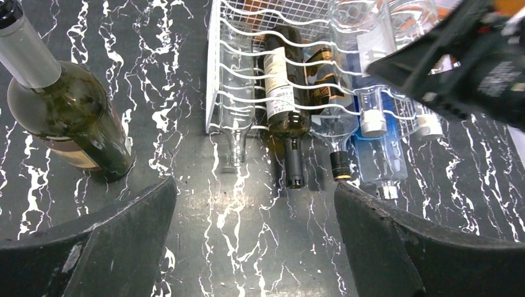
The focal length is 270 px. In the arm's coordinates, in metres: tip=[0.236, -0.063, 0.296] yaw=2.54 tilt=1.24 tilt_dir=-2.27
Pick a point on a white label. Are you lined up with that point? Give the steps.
White label: at (374, 46)
Where the gripper would land if lowered vertically: (202, 225)
Error right in the image ≈ 0.205 m
Error up in the image ≈ 0.234 m
Image right, in the arm's axes = (cos(yaw), sin(yaw)) = (cos(2.54), sin(2.54)) = (-0.824, 0.566)
Image up, in the arm's axes = (-sin(yaw), cos(yaw)) = (-0.566, -0.824)
Move = error right × image right + error up × image up = 0.205 × (-0.824, 0.566) + 0.234 × (-0.566, -0.824) = (-0.301, -0.077) m
Target = tip + move = (0.236, -0.063) + (-0.301, -0.077) = (-0.065, -0.140) m
Distance to move = √((-0.301)² + (-0.077)²) = 0.311 m
Lined up (within 0.02 m)? 0.311 ≥ 0.02, so no
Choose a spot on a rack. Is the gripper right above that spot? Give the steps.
Rack: at (265, 13)
Where the gripper would land if lowered vertically: (202, 225)
Error right in the image ≈ 0.070 m
Error up in the image ≈ 0.340 m
Image right, in the arm's axes = (cos(yaw), sin(yaw)) = (cos(2.54), sin(2.54)) = (-0.824, 0.566)
Image up, in the arm's axes = (-sin(yaw), cos(yaw)) = (-0.566, -0.824)
Move = error right × image right + error up × image up = 0.070 × (-0.824, 0.566) + 0.340 × (-0.566, -0.824) = (-0.250, -0.241) m
Target = tip + move = (0.236, -0.063) + (-0.250, -0.241) = (-0.014, -0.304) m
Distance to move = √((-0.250)² + (-0.241)²) = 0.347 m
Lined up (within 0.02 m)? 0.347 ≥ 0.02, so no
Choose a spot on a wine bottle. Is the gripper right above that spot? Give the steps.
Wine bottle: at (59, 103)
Where the gripper would land if lowered vertically: (202, 225)
Error right in the image ≈ -0.140 m
Error up in the image ≈ 0.074 m
Image right, in the arm's axes = (cos(yaw), sin(yaw)) = (cos(2.54), sin(2.54)) = (-0.824, 0.566)
Image up, in the arm's axes = (-sin(yaw), cos(yaw)) = (-0.566, -0.824)
Move = error right × image right + error up × image up = -0.140 × (-0.824, 0.566) + 0.074 × (-0.566, -0.824) = (0.073, -0.140) m
Target = tip + move = (0.236, -0.063) + (0.073, -0.140) = (0.309, -0.203) m
Distance to move = √(0.073² + (-0.140)²) = 0.158 m
Lined up (within 0.02 m)? 0.158 ≥ 0.02, so no
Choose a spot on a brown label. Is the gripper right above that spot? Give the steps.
Brown label: at (66, 148)
Where the gripper would land if lowered vertically: (202, 225)
Error right in the image ≈ -0.147 m
Error up in the image ≈ 0.053 m
Image right, in the arm's axes = (cos(yaw), sin(yaw)) = (cos(2.54), sin(2.54)) = (-0.824, 0.566)
Image up, in the arm's axes = (-sin(yaw), cos(yaw)) = (-0.566, -0.824)
Move = error right × image right + error up × image up = -0.147 × (-0.824, 0.566) + 0.053 × (-0.566, -0.824) = (0.091, -0.127) m
Target = tip + move = (0.236, -0.063) + (0.091, -0.127) = (0.327, -0.190) m
Distance to move = √(0.091² + (-0.127)²) = 0.156 m
Lined up (within 0.02 m)? 0.156 ≥ 0.02, so no
